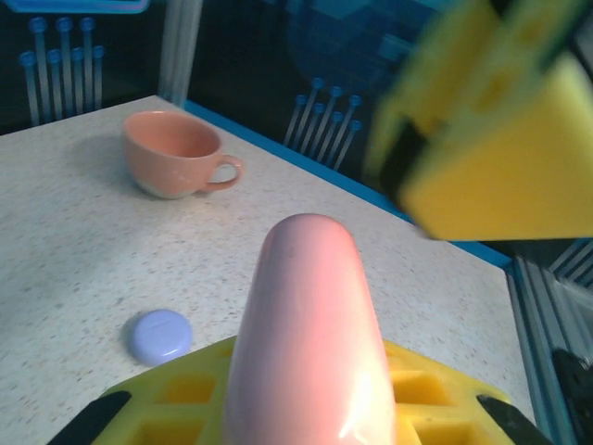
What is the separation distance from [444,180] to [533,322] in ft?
1.83

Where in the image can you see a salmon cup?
(175, 153)

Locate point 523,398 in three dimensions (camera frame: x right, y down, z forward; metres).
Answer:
(0.250, 0.193, 0.392)

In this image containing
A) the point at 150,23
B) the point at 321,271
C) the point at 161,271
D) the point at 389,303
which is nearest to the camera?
the point at 321,271

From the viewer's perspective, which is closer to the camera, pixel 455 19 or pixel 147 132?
pixel 455 19

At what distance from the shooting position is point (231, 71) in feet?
2.24

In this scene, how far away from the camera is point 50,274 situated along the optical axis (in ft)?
1.07

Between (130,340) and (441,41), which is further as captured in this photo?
(130,340)

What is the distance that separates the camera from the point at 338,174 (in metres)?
0.70

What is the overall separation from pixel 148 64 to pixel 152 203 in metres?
0.34

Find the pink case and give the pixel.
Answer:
(311, 324)

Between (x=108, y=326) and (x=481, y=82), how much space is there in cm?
32.7

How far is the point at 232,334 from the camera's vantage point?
0.34 metres

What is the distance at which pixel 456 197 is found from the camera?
0.242 feet

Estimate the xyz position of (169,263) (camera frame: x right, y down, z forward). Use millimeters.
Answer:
(-134, 44, 379)

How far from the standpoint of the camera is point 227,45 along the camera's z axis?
0.66 meters

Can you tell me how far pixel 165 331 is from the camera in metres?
0.30

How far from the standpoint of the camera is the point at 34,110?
0.49 m

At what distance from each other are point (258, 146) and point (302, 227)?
0.64m
